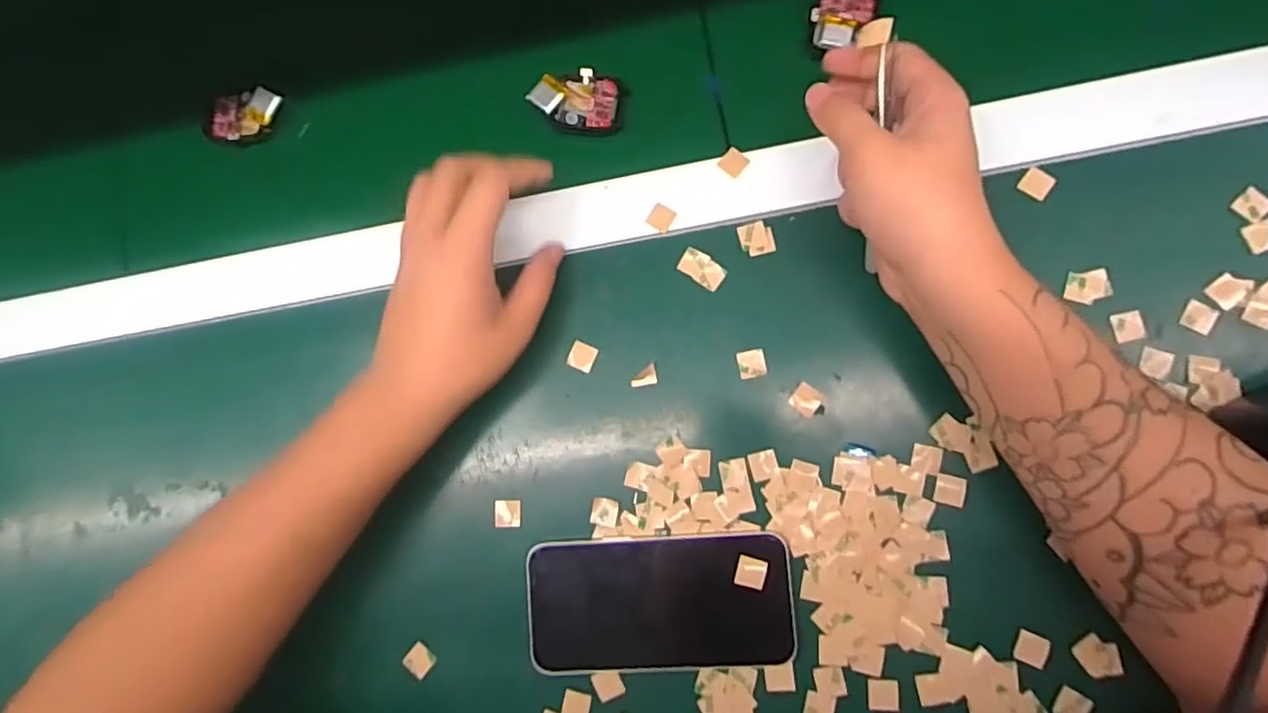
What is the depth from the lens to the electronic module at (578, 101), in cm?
39.8
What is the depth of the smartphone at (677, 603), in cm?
35.5
